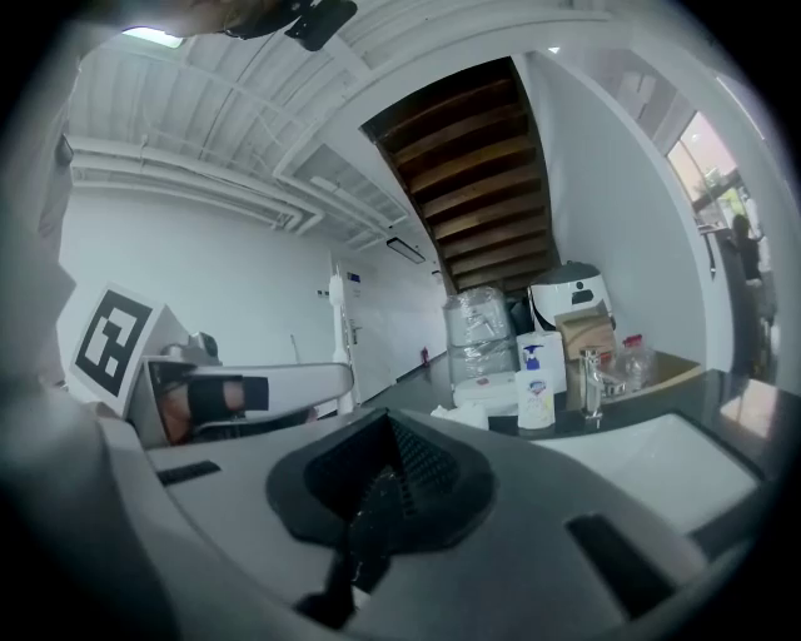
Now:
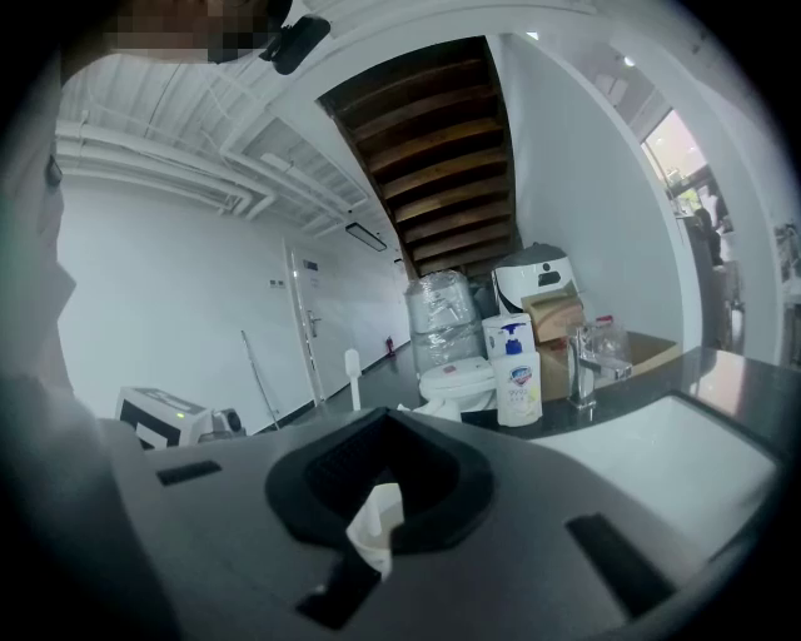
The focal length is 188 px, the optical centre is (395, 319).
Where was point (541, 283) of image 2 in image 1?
[574, 301]
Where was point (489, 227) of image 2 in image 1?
[526, 242]
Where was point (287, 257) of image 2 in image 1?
[332, 269]
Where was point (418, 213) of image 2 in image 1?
[457, 230]
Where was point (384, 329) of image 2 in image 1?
[420, 340]
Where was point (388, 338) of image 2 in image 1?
[424, 348]
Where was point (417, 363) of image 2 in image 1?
[452, 374]
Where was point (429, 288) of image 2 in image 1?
[467, 304]
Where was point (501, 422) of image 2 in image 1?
[520, 425]
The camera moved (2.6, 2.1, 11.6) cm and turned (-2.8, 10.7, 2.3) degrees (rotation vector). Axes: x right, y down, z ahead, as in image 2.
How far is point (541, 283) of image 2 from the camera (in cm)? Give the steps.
In image 1: (574, 301)
Lens distortion: too large to triangulate
Estimated depth ≈ 99.7 cm
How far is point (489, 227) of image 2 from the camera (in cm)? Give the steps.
In image 1: (526, 242)
Lens distortion: too large to triangulate
Estimated depth ≈ 185.6 cm
